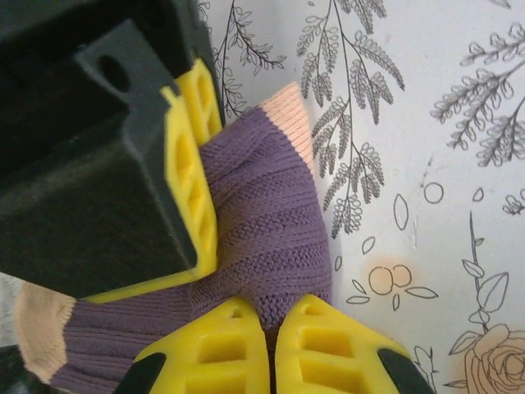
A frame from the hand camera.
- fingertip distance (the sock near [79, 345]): 4.3 inches
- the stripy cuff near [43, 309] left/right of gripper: left
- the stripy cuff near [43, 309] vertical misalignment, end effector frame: down by 1.8 inches
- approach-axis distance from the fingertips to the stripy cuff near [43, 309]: 1.8 inches
